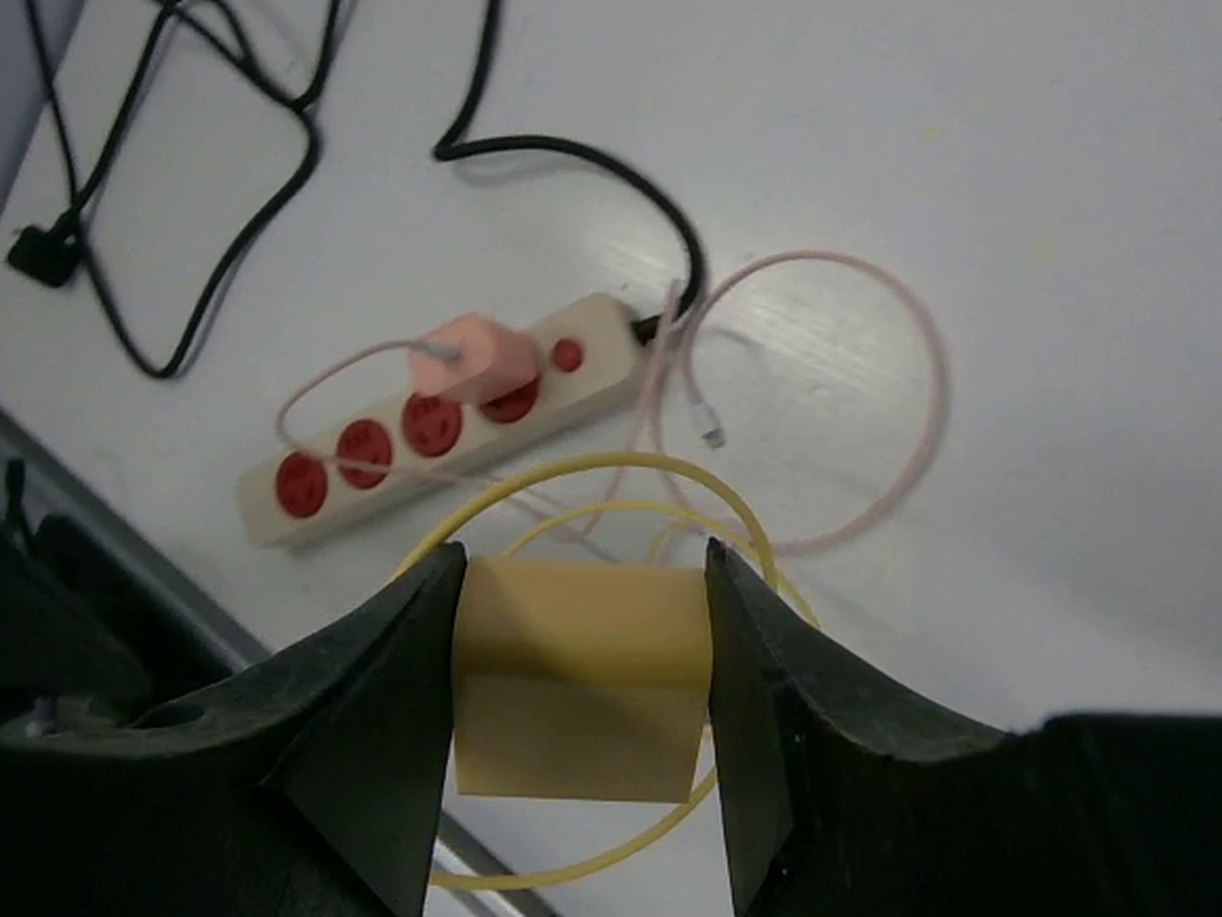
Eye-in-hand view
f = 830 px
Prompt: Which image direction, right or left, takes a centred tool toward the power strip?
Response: left

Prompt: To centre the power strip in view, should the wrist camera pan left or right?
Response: left

